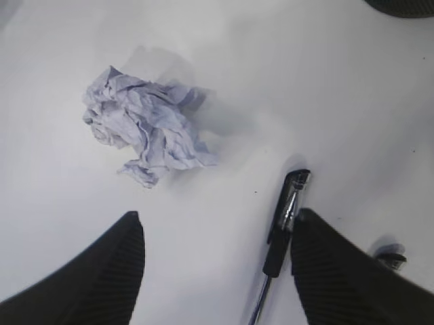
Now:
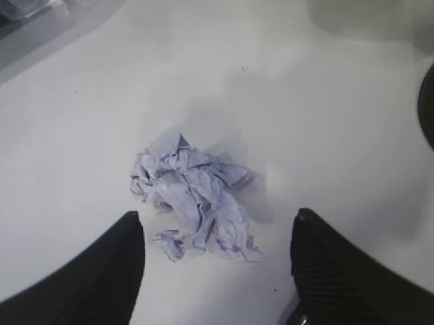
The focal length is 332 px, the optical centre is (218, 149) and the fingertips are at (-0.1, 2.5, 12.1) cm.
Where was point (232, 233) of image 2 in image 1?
[181, 142]
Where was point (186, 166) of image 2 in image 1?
[115, 91]
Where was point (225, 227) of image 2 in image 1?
[172, 139]
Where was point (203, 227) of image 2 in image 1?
[155, 145]
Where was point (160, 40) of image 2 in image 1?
out of view
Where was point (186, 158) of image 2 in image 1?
[115, 84]
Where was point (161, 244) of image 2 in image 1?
[128, 173]
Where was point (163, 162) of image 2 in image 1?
[97, 95]
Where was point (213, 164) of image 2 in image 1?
[148, 85]
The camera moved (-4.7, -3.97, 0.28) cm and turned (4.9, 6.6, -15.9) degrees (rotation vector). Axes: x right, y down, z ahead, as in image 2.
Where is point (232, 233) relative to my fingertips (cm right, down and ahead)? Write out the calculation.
Match in image 1: (181, 142)
Lens distortion: small
Corrected for the turn = (181, 142) rotated by (-4.9, -6.6, 15.9) degrees = (142, 155)
Parallax in x = 142 − 232 = -90 px
Pixels from centre = 142 − 218 = -76 px
Depth = (focal length × move right − pixels from centre × move ahead) ÷ parallax = (332 × (-4.7) − (-76) × 0.28) ÷ (-90) = (-1560.4 − (-21.28)) ÷ (-90) = -1539.12 ÷ (-90) = 17.1 cm
Right of the camera = (x − centre x) × depth ÷ focal length = (232 − 218) × 17.1 ÷ 332 = 0.7 cm
Down from the camera = (y − centre y) × depth ÷ focal length = (233 − 149) × 17.1 ÷ 332 = 4.3 cm
From the fingertips = (right, down, depth) − fingertips = (0.7, 4.3, 17.1) − (-0.1, 2.5, 12.1) = (0.8, 1.8, 5.0) cm
If I closed now, would that point be between the fingertips? no
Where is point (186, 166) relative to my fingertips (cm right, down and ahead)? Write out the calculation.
Match in image 1: (115, 91)
Lens distortion: small
Corrected for the turn = (115, 91) rotated by (-4.9, -6.6, 15.9) degrees = (91, 86)
Parallax in x = 91 − 186 = -95 px
Pixels from centre = 91 − 218 = -127 px
Depth = (focal length × move right − pixels from centre × move ahead) ÷ parallax = (332 × (-4.7) − (-127) × 0.28) ÷ (-95) = (-1560.4 − (-35.56)) ÷ (-95) = -1524.84 ÷ (-95) = 16.1 cm
Right of the camera = (x − centre x) × depth ÷ focal length = (186 − 218) × 16.1 ÷ 332 = -1.6 cm
Down from the camera = (y − centre y) × depth ÷ focal length = (166 − 149) × 16.1 ÷ 332 = 0.8 cm
From the fingertips = (right, down, depth) − fingertips = (-1.6, 0.8, 16.1) − (-0.1, 2.5, 12.1) = (-1.5, -1.7, 4.0) cm
If I closed now, would that point be between the fingertips? no
